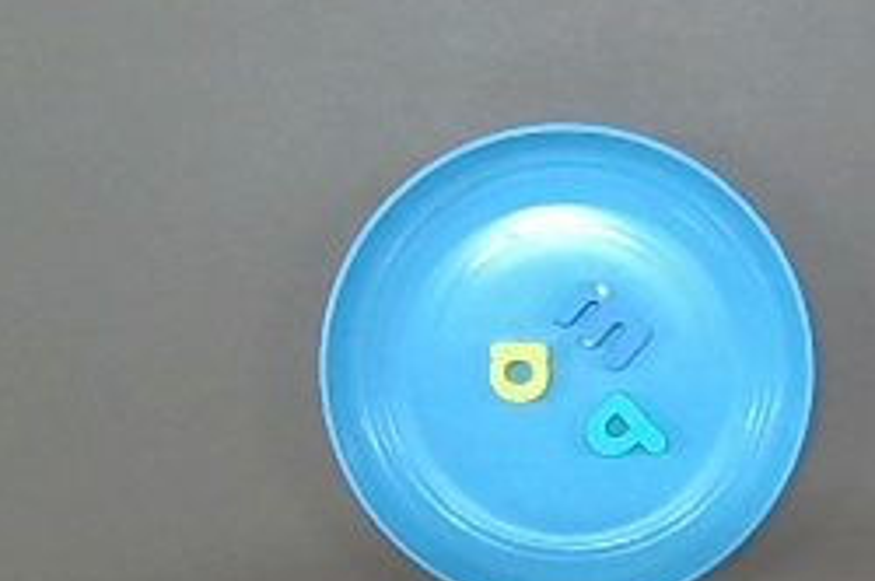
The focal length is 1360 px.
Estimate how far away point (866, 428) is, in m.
0.569
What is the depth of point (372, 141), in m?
0.554
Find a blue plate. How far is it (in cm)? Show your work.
Location: (568, 330)
Edge pixels: (323, 367), (813, 367)
Size in pixels = 813 - 323 = 490 px
Real size ≈ 19.6 cm
Depth = focal length × real size / size in pixels = 1360 × 19.6 / 490 = 54.4 cm
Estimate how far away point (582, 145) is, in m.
0.535
